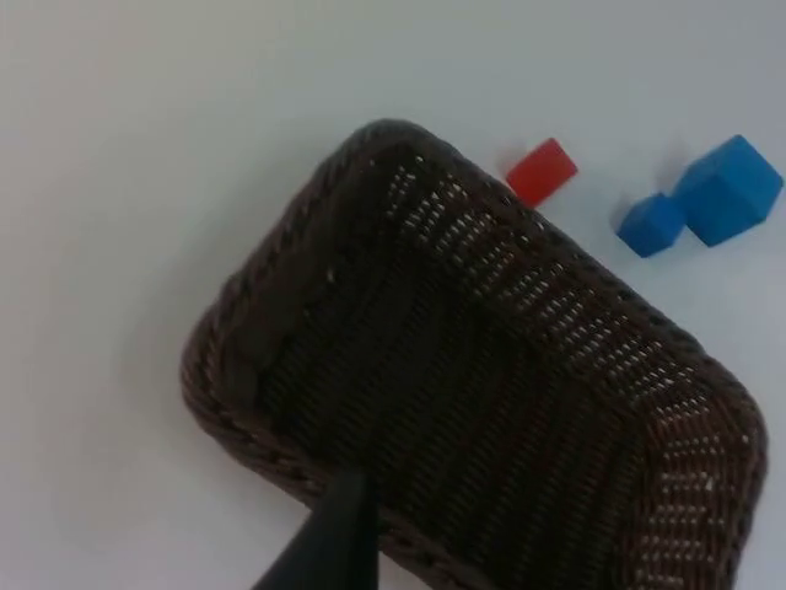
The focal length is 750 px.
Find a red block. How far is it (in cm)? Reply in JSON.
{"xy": [547, 166], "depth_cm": 47.7}
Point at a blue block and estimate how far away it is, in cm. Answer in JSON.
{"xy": [727, 191], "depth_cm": 51.5}
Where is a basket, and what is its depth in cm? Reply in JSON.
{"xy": [415, 334], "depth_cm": 42.2}
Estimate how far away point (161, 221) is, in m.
0.39
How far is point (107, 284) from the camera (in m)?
0.37
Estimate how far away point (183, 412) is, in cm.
36.1
